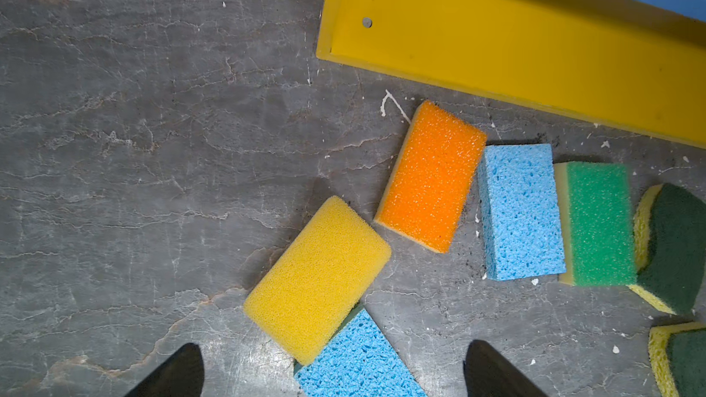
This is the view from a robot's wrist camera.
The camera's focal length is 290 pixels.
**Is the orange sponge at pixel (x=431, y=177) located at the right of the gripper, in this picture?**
yes

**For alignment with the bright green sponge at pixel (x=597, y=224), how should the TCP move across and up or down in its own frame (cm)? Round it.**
right 26 centimetres and down 6 centimetres

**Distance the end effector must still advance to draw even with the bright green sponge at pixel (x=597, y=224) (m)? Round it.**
approximately 0.18 metres

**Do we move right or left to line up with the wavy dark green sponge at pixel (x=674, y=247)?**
right

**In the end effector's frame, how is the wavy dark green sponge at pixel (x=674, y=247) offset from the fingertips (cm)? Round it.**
right 34 centimetres, down 8 centimetres and forward 17 centimetres

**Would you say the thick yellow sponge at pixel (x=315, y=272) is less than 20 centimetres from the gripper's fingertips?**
yes

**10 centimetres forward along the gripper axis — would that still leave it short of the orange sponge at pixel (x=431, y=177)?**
yes

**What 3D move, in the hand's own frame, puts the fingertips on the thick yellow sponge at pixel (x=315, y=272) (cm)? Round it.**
left 1 centimetre, down 7 centimetres and forward 12 centimetres

